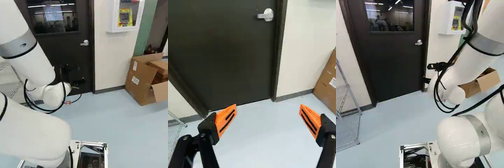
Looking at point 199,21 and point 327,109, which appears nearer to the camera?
point 199,21

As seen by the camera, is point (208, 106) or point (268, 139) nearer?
point (268, 139)

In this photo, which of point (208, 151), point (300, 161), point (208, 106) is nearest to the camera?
point (208, 151)

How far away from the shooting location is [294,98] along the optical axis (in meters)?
1.15

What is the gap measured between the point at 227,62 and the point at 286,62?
59.1cm

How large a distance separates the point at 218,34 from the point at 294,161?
1.19 m

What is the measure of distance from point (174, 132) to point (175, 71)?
2.275 feet

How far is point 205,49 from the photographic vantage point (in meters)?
0.76

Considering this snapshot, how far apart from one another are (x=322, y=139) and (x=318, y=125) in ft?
0.06

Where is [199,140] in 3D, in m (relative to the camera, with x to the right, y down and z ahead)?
(-0.062, 0.068, 0.107)

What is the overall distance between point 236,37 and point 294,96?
1.04 meters

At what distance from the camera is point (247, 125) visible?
92.8 centimetres

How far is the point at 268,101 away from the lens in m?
1.17

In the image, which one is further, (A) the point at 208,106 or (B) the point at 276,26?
(A) the point at 208,106

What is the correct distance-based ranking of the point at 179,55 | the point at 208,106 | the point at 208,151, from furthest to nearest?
1. the point at 208,106
2. the point at 179,55
3. the point at 208,151

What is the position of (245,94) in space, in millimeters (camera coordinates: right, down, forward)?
(-76, 137, 1118)

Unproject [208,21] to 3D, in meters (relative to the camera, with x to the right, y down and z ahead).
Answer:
(-0.302, -0.436, 0.652)

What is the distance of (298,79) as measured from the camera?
1.00 m

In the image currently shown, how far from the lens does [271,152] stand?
695 millimetres

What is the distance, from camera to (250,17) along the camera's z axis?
659 mm

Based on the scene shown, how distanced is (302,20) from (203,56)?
34.01 inches

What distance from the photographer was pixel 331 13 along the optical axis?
59.4 cm

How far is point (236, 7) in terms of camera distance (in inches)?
24.25
